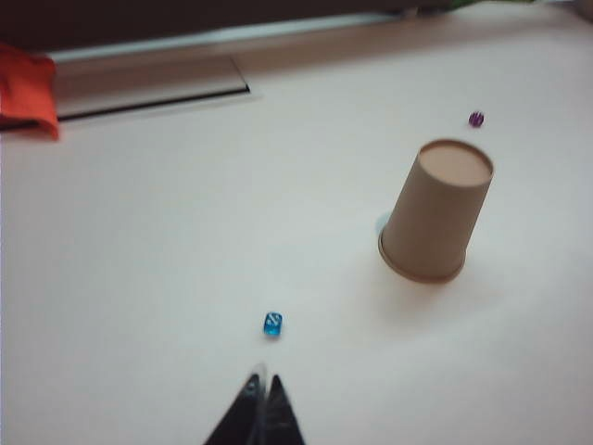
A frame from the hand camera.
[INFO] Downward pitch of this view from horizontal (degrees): 47
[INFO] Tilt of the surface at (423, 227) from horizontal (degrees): 86
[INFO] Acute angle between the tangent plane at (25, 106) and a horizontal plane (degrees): 9
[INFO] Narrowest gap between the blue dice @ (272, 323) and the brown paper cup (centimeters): 10
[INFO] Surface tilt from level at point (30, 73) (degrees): 21
